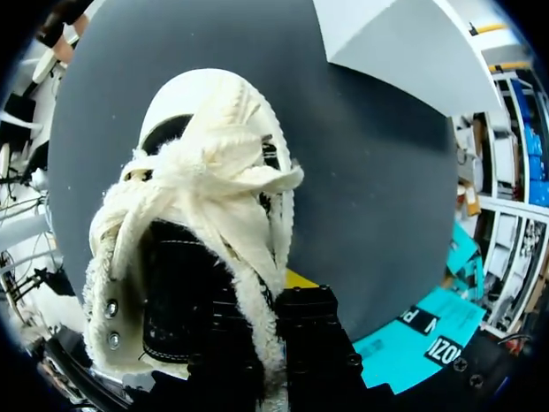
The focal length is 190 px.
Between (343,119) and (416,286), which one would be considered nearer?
(343,119)

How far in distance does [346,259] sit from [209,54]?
0.258 metres

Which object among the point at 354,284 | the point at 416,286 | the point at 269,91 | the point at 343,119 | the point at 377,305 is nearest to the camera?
the point at 269,91

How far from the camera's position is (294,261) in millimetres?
176

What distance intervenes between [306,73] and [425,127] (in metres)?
0.211

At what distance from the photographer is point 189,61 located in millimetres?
125

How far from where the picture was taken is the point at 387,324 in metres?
0.238

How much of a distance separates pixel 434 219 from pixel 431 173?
3.12 inches

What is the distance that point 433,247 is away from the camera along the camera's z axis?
0.794 feet

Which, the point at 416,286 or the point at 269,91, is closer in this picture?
the point at 269,91

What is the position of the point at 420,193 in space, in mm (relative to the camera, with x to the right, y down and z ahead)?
(212, -18, 211)

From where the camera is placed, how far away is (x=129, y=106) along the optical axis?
0.118 meters

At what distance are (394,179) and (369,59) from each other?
14.6 cm

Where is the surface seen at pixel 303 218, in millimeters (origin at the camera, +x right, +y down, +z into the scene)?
(27, 12, 173)

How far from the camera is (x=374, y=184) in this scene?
0.188m

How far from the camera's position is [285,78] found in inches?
5.89

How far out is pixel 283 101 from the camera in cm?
15.3

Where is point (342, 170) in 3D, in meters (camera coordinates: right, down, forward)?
(0.068, -0.036, 0.176)

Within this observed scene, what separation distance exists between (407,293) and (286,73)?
37.2 centimetres

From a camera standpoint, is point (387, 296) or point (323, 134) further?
point (387, 296)

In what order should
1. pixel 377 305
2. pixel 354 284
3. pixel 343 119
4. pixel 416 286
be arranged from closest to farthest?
pixel 343 119 < pixel 354 284 < pixel 377 305 < pixel 416 286

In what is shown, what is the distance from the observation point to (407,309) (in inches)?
9.83

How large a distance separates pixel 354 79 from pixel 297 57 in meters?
0.072
